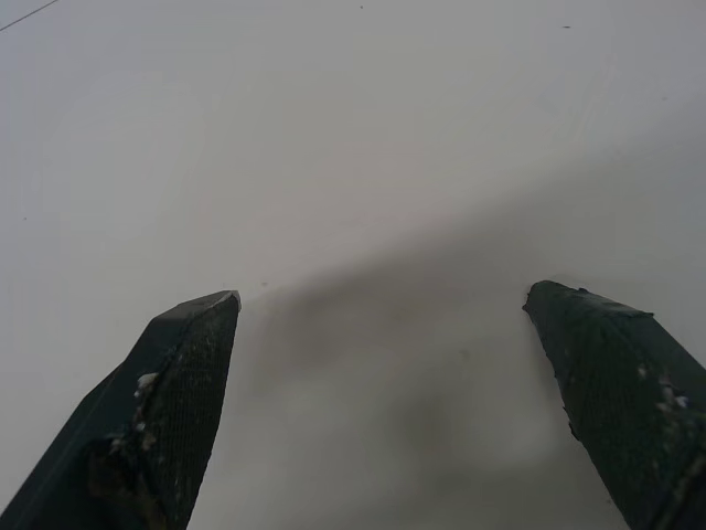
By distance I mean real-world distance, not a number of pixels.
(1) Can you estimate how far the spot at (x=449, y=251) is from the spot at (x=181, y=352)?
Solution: 72 millimetres.
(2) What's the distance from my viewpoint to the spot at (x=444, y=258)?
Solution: 115 millimetres.
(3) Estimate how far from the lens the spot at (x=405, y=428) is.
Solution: 102 millimetres.
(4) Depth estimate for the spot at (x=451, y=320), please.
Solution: 109 millimetres.
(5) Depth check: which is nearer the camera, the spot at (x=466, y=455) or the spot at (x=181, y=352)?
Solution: The spot at (x=181, y=352).
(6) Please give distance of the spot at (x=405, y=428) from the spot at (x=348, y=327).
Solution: 29 millimetres.
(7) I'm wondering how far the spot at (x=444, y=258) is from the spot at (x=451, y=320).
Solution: 17 millimetres.
